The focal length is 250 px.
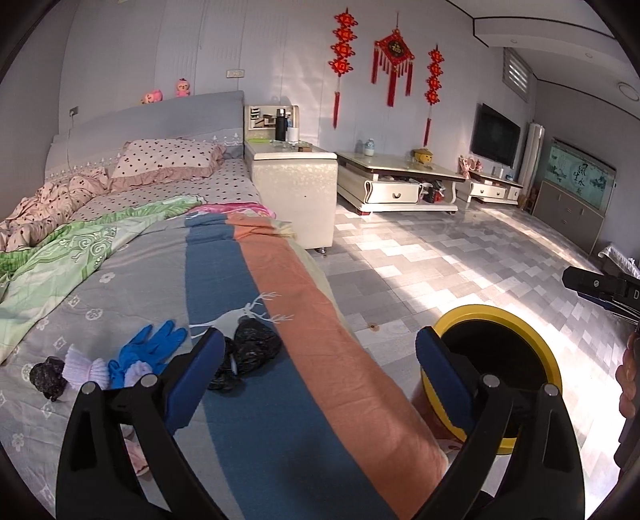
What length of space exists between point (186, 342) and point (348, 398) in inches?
9.73

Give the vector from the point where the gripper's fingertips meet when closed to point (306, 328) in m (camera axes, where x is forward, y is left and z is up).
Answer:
(0.227, 0.021, -0.067)

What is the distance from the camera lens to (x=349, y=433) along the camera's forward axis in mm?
223

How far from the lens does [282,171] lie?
1175 millimetres

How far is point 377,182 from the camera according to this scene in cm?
196.1

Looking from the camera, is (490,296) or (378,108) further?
(378,108)

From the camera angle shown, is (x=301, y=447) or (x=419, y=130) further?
(x=419, y=130)

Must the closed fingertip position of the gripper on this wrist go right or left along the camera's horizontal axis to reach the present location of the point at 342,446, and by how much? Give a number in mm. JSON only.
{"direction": "right", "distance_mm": 23}

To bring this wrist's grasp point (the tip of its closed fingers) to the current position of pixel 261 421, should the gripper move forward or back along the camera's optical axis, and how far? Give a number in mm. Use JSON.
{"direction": "forward", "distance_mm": 96}

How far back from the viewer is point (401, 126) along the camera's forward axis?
2.423 metres

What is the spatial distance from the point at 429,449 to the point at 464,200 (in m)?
3.627

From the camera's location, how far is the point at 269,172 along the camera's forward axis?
1155 millimetres

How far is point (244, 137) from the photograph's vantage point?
5.685 feet

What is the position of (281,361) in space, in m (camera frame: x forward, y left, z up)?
(0.302, 0.052, -0.134)

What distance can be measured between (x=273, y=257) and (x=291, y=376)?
0.272m

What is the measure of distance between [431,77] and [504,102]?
1.911 metres

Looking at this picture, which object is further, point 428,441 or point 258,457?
point 428,441

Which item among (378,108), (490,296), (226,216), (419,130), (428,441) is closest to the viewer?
(428,441)

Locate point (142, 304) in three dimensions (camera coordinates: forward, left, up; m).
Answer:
(0.371, 0.338, -0.084)

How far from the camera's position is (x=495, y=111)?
2629 millimetres

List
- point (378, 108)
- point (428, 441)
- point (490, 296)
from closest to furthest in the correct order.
point (428, 441)
point (490, 296)
point (378, 108)

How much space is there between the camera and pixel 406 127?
2.445 meters

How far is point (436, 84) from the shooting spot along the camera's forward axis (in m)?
2.209

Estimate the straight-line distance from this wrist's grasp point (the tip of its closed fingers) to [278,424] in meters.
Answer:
0.182

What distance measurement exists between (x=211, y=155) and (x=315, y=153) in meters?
0.710

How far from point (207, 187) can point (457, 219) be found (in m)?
2.406

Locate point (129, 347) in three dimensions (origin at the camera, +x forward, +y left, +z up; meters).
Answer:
(0.264, 0.284, -0.129)
